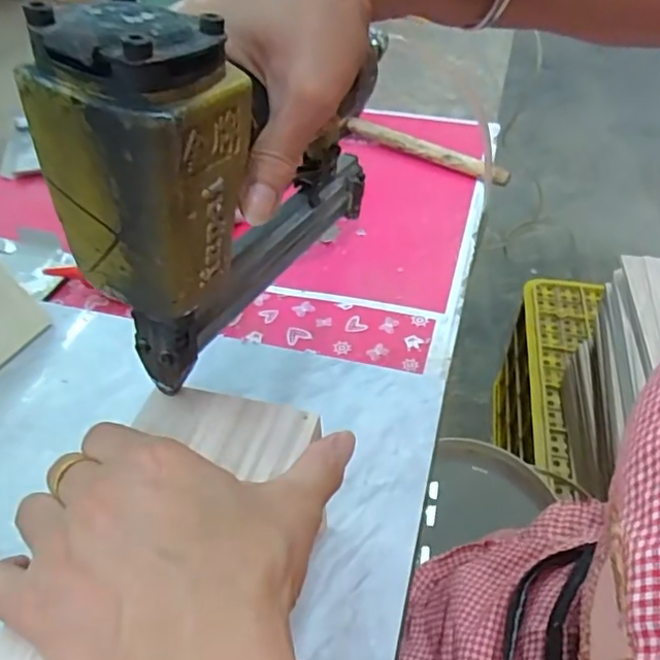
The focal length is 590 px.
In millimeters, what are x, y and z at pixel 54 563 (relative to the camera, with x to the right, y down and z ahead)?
(-99, 85, 217)

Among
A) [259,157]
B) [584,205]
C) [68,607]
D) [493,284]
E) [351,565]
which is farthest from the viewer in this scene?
[584,205]

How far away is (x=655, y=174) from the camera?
6.574 ft

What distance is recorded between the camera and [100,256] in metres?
0.229

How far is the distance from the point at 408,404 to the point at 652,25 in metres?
0.280

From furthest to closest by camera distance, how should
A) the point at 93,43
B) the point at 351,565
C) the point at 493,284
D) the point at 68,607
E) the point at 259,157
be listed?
1. the point at 493,284
2. the point at 351,565
3. the point at 259,157
4. the point at 68,607
5. the point at 93,43

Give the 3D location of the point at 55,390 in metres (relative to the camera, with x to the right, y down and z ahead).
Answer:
(-0.210, 0.047, 0.465)

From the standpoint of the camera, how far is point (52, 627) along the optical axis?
7.96 inches

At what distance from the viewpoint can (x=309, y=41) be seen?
0.798 ft

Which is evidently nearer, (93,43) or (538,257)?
(93,43)

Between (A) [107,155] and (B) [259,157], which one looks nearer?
(A) [107,155]

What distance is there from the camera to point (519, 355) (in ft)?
3.677

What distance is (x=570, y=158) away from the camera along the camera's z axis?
1.968 meters

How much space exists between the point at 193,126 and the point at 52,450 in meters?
0.319

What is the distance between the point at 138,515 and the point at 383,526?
0.666ft

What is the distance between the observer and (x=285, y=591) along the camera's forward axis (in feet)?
0.639

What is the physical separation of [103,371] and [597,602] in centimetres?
38.5

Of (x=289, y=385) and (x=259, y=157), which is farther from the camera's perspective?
(x=289, y=385)

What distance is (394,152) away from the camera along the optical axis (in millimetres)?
749

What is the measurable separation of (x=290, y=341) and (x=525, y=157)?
1.742m

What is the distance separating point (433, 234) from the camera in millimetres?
635

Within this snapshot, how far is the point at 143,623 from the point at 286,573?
0.154 ft

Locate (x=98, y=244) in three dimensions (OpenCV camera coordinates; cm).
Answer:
(-8.5, -3.1, 22.5)
